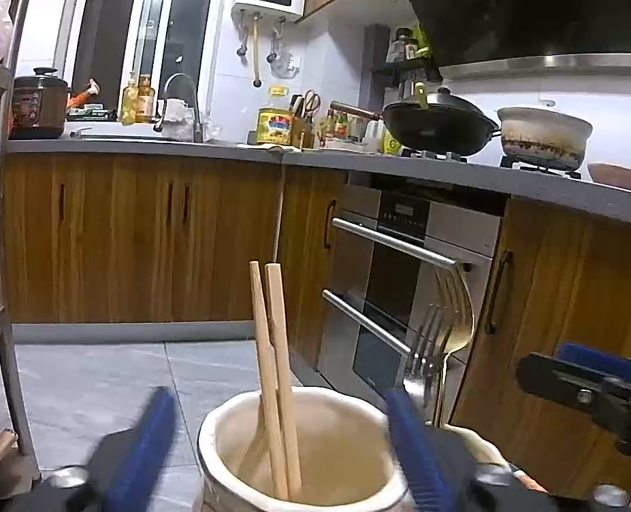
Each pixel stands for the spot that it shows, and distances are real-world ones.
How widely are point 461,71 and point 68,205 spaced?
149.9cm

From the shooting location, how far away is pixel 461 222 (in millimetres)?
771

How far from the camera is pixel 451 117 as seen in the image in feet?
3.572

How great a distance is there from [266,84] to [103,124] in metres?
0.826

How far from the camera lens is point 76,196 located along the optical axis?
4.207 feet

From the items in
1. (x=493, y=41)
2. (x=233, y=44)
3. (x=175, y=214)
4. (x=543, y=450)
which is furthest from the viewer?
(x=233, y=44)

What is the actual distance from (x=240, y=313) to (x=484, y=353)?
113.8 cm

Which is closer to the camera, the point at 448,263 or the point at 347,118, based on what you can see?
the point at 448,263

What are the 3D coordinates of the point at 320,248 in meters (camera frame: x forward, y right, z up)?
(1.311, 0.017, 0.024)

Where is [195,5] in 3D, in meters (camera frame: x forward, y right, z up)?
(1.875, -0.596, 1.353)

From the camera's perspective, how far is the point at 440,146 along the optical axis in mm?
1169

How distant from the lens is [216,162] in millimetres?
1476

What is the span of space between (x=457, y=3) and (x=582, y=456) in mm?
1350

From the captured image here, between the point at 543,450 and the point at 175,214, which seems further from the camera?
the point at 175,214

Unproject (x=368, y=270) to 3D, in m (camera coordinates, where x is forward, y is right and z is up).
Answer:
(1.061, 0.135, -0.035)

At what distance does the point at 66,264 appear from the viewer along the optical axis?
4.321 feet

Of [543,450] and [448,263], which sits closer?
[543,450]

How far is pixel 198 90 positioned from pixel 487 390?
1.903 meters

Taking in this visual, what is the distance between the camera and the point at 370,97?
190.4cm

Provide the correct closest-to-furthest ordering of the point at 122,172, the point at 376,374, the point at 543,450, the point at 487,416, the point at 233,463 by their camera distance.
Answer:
the point at 233,463
the point at 543,450
the point at 487,416
the point at 376,374
the point at 122,172

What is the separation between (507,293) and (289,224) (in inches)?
38.77

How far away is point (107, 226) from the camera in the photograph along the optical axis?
135.5cm

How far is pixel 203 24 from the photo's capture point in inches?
75.69
